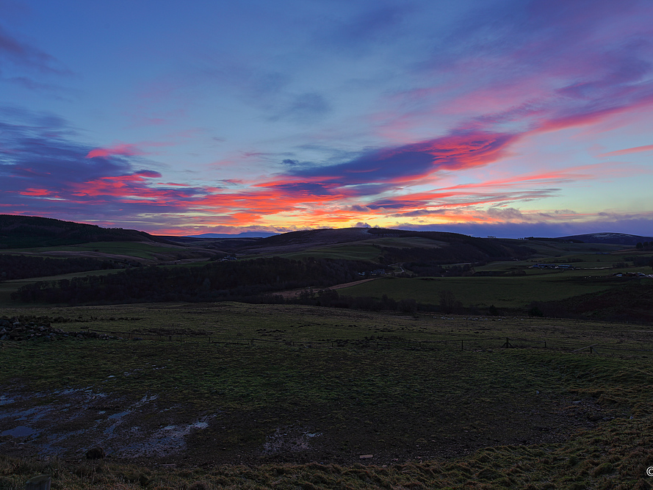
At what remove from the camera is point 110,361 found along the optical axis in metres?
23.1

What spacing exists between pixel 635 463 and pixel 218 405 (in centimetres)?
1511

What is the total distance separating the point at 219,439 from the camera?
13.4 metres

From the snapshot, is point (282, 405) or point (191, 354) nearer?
point (282, 405)

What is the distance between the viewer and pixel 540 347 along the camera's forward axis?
29540mm

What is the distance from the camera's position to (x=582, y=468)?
1059 centimetres

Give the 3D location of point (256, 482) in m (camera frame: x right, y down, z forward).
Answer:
(-1.92, 6.58, 10.11)

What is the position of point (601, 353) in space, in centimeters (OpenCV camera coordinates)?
(2001, 797, 2622)

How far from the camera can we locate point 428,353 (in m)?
27.4

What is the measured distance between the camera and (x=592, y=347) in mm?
28557

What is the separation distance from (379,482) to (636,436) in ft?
30.2

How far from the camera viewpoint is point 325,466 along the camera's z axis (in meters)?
11.3

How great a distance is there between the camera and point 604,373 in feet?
66.0

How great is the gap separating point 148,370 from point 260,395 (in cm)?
806

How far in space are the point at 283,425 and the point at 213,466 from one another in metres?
3.81

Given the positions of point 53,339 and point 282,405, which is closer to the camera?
point 282,405

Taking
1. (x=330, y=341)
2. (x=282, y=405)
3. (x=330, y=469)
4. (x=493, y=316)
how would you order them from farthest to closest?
(x=493, y=316) → (x=330, y=341) → (x=282, y=405) → (x=330, y=469)

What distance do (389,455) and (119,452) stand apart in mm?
9184

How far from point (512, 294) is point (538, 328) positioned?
35719mm

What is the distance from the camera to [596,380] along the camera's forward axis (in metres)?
19.5

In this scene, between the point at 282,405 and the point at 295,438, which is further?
the point at 282,405

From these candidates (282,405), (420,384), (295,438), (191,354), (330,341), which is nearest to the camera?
(295,438)

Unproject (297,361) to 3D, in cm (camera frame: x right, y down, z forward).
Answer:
(-188, 775, 2408)
